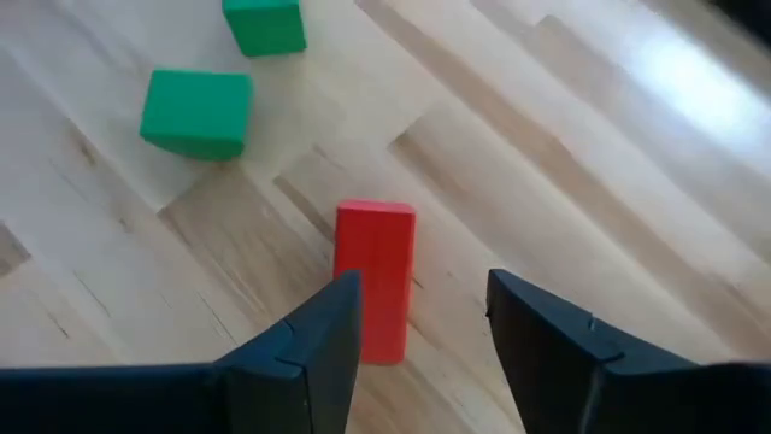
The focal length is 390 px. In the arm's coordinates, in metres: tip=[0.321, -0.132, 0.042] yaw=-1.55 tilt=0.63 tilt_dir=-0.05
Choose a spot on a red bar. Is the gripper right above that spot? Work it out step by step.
Red bar: at (375, 276)
Going straight down, the gripper lands at: (412, 298)
Offset right in the image ≈ -0.016 m
Offset up in the image ≈ 0.006 m
Image right, in the arm's axes = (cos(yaw), sin(yaw)) = (cos(-1.55), sin(-1.55)) = (0.021, -1.000)
Image up, in the arm's axes = (-sin(yaw), cos(yaw)) = (1.000, 0.021)
Move = offset right · image right + offset up · image up = -0.016 · (0.021, -1.000) + 0.006 · (1.000, 0.021) = (0.006, 0.016) m
Goal = tip + move = (0.321, -0.132) + (0.006, 0.016) = (0.327, -0.116) m
Length of the move = √(0.006² + 0.016²) = 0.017 m
Lined up (within 0.02 m)? 0.017 < 0.02, so yes
